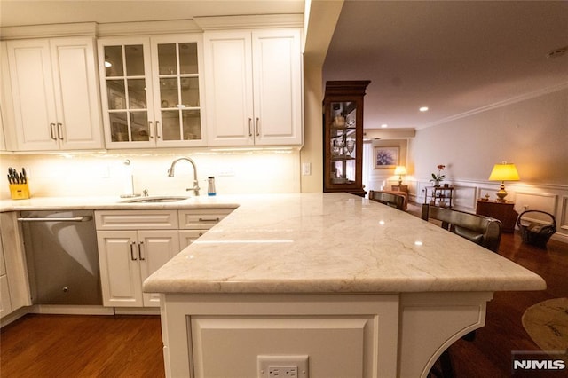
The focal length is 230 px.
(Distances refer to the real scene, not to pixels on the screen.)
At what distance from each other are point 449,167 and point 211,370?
6.80m

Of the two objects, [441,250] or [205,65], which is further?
[205,65]

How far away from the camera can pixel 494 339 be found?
5.15ft

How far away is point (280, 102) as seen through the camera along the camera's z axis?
1.91 m

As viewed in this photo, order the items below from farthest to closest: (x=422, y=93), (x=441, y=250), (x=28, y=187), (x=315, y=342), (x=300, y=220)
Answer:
(x=422, y=93), (x=28, y=187), (x=300, y=220), (x=441, y=250), (x=315, y=342)

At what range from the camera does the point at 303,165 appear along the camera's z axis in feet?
7.36

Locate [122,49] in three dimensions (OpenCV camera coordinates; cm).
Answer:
(-134, -117, 194)

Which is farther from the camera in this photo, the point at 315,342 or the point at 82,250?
the point at 82,250

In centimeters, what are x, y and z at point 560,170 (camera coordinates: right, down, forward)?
(414, -27, 349)

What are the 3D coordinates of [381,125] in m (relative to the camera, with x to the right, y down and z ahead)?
(2.78, -1.81, 6.66)

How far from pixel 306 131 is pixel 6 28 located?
260 centimetres

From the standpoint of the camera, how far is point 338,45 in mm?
2338

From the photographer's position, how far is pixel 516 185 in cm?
414

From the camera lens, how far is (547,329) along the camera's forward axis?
64.5 inches

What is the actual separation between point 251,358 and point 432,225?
84 cm

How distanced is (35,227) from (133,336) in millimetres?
1113

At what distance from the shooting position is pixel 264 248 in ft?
2.30

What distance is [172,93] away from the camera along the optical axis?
2014 mm

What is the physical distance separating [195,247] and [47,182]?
2555 millimetres

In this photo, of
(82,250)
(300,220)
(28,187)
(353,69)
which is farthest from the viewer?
(353,69)

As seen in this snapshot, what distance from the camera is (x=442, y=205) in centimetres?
573

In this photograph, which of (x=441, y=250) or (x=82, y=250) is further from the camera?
(x=82, y=250)

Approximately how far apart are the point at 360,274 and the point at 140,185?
2.33 metres
